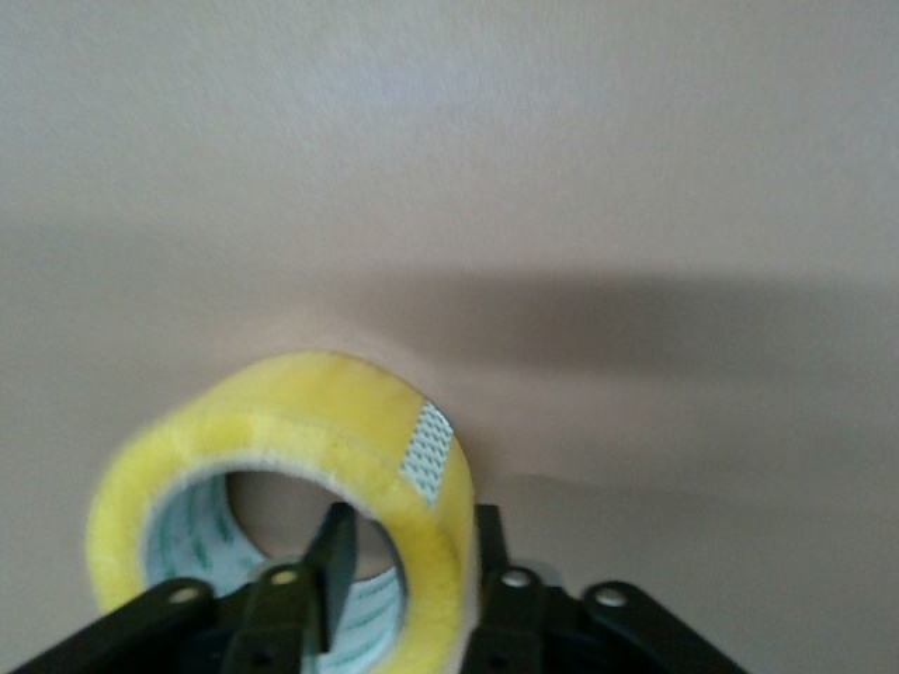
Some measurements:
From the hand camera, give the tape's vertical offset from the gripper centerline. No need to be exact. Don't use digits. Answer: Up: four centimetres.
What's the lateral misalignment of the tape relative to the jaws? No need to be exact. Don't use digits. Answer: Left: two centimetres.
